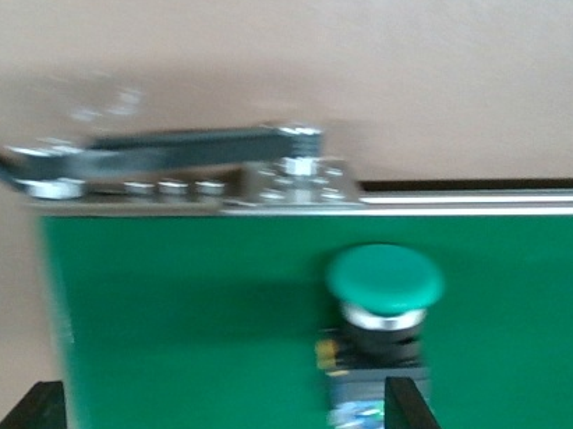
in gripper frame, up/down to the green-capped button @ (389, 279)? Up: 0.9 in.
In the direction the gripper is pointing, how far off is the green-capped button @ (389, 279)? 1.8 in.
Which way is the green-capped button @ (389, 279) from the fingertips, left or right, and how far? Right: 2.3 in.
